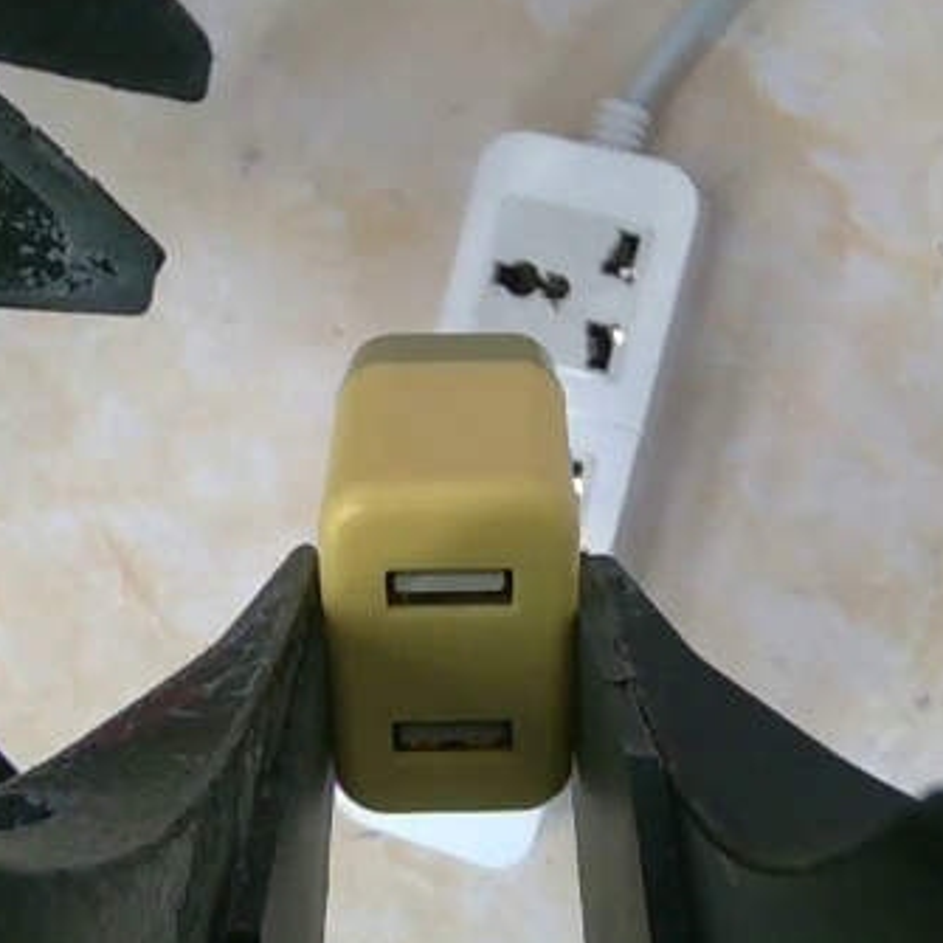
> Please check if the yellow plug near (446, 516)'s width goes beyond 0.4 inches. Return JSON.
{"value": true}
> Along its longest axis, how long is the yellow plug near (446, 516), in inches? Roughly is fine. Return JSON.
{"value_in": 2}
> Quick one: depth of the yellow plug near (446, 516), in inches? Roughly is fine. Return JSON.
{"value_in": 5}
